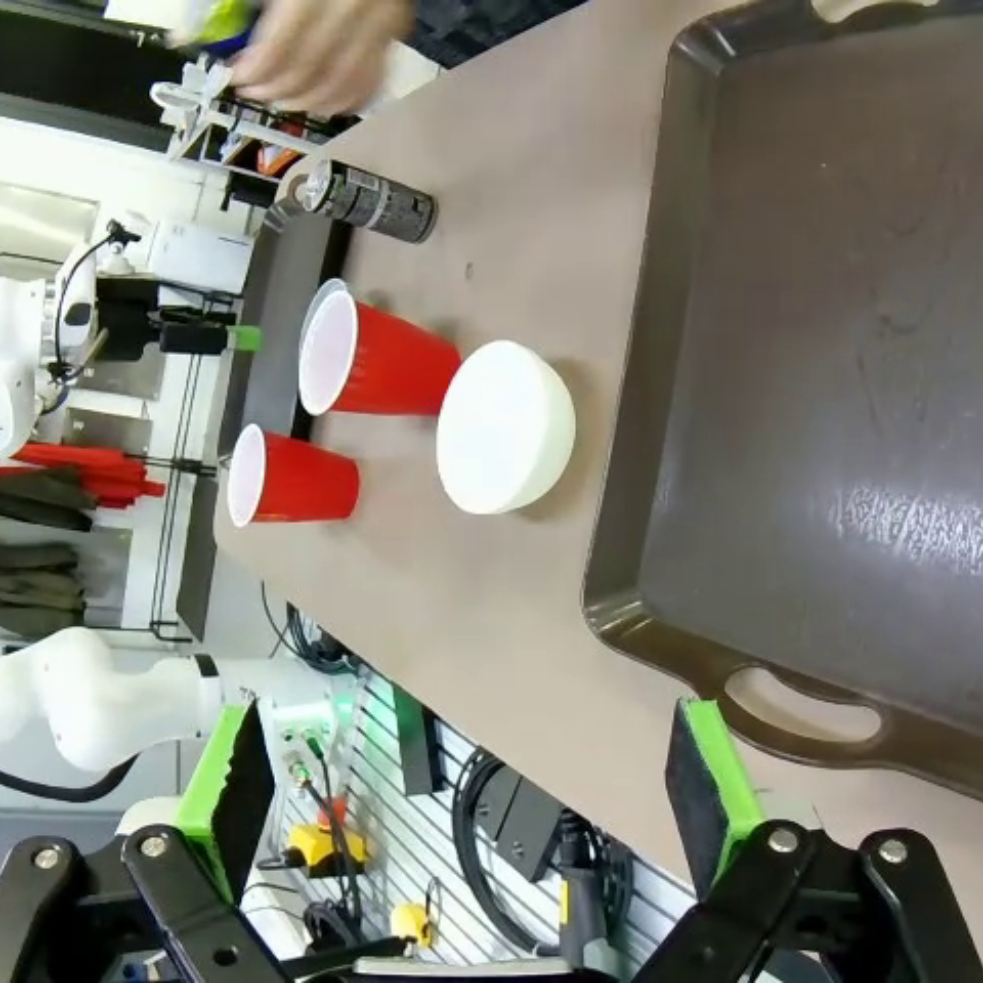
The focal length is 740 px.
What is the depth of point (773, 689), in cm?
33.1
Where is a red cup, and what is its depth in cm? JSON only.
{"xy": [281, 480], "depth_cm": 67.0}
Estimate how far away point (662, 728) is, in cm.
38.6
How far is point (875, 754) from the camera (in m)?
0.263
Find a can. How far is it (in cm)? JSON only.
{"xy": [340, 193], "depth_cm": 59.9}
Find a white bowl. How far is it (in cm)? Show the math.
Position in the image: (504, 441)
Endpoints: (505, 343), (505, 510)
Apparent span = 510 - 343 = 167 px
True span: about 10.7 cm
Distance from the camera = focal length * true span / apparent span = 740 * 10.7 / 167 = 47.4 cm
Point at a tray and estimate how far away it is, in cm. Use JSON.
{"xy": [850, 506], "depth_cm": 30.8}
